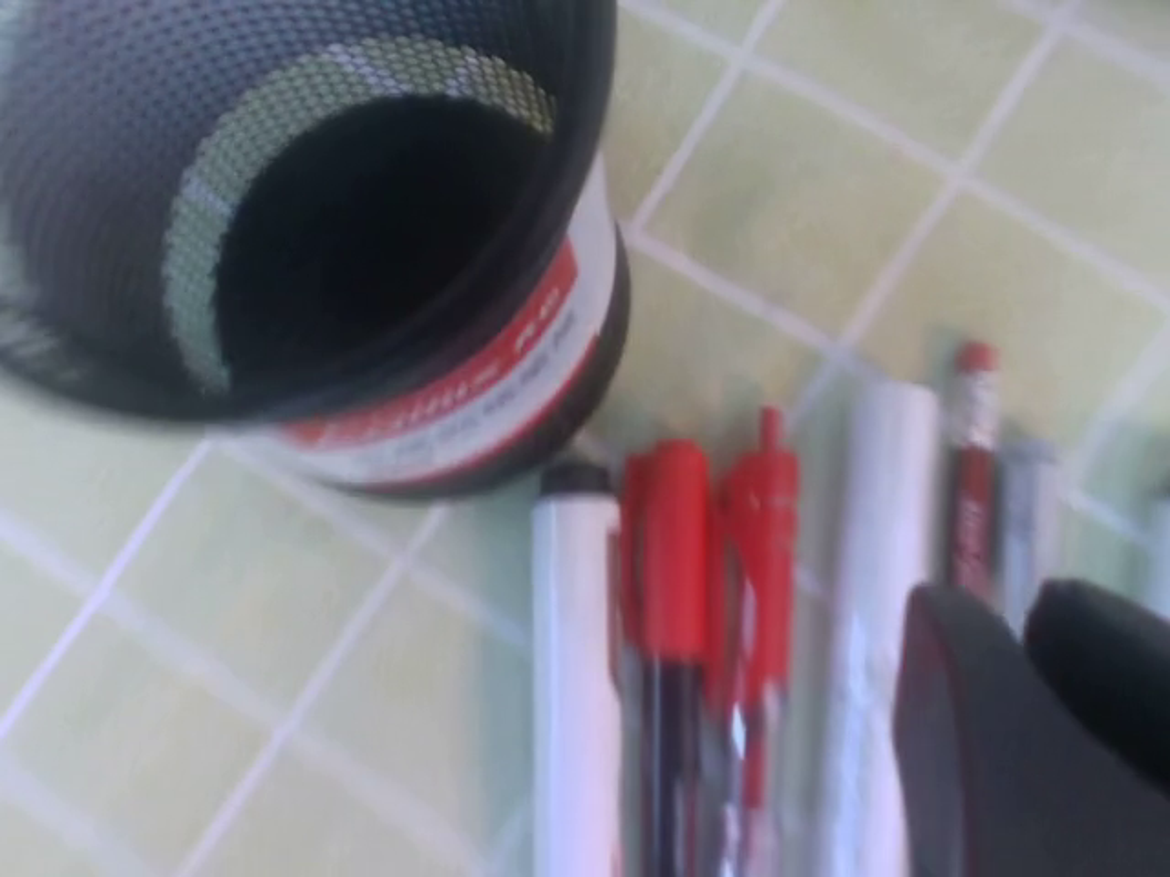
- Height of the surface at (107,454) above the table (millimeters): 0
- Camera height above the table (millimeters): 216
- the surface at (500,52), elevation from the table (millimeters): 40
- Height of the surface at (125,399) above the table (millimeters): 91
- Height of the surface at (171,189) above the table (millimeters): 36
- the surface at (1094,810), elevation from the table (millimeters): 132
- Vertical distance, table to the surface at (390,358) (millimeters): 101
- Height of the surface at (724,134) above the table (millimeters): 0
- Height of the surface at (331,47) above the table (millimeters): 35
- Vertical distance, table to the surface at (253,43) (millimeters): 44
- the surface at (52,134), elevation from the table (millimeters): 67
